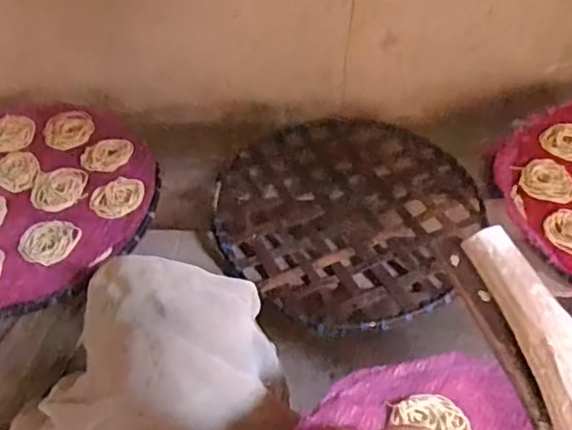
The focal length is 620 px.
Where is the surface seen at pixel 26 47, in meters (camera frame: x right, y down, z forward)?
(-0.482, -0.311, 1.123)

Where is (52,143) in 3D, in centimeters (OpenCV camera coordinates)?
(-33.3, -10.2, 86.6)

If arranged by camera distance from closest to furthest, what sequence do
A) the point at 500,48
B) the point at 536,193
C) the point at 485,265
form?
the point at 485,265, the point at 536,193, the point at 500,48

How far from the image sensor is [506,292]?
0.34 m

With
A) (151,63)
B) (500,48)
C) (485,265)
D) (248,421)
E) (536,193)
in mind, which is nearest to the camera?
(485,265)

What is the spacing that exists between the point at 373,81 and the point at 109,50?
0.49 meters

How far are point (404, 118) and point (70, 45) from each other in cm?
63.2

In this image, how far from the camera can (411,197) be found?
2.675ft

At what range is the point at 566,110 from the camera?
898 mm

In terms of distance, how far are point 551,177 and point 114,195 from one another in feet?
1.85

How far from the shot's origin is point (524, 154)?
843 millimetres

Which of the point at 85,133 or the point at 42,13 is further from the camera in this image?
the point at 42,13

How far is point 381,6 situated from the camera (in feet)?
3.26

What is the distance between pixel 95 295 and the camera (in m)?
0.67

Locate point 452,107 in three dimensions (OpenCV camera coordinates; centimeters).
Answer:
(29.1, -18.8, 109.3)

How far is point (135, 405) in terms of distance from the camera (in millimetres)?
565

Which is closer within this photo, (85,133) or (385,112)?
(85,133)

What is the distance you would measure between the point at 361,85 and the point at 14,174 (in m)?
0.58

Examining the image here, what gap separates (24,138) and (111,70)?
33.5cm

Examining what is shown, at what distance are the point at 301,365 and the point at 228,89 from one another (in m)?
0.50

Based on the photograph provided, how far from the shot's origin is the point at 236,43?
106.5 centimetres

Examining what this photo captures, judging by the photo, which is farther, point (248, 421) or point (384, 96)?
point (384, 96)

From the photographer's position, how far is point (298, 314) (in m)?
0.69
